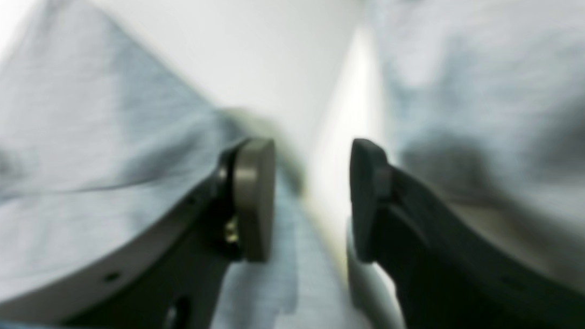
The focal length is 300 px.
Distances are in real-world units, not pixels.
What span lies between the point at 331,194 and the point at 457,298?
0.395 feet

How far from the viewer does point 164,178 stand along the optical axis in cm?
21.0

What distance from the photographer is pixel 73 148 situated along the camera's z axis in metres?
0.24

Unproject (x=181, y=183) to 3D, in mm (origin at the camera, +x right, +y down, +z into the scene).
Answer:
(-76, 13, 206)

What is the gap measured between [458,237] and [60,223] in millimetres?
272

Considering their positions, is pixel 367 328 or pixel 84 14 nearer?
pixel 367 328

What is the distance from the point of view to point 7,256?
0.24 meters

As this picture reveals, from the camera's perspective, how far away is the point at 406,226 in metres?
0.07

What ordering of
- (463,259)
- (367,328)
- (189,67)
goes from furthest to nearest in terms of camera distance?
(189,67)
(367,328)
(463,259)

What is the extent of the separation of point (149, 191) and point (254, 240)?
0.490 ft

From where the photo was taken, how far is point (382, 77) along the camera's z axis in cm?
17.8

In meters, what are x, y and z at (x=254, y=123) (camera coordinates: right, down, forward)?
(-0.024, -0.026, 0.197)

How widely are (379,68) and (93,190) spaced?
0.22 m

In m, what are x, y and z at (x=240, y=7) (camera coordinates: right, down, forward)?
(-0.036, -0.111, 0.215)

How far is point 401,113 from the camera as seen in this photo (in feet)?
0.55

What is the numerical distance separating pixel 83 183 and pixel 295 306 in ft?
0.60

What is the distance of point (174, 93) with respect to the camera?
0.22m

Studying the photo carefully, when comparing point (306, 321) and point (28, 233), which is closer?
point (306, 321)

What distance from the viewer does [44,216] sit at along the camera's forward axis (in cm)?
23.5

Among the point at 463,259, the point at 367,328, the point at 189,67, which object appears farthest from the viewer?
the point at 189,67

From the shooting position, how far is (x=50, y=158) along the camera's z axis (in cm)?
24.2

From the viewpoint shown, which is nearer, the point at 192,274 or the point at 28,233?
the point at 192,274
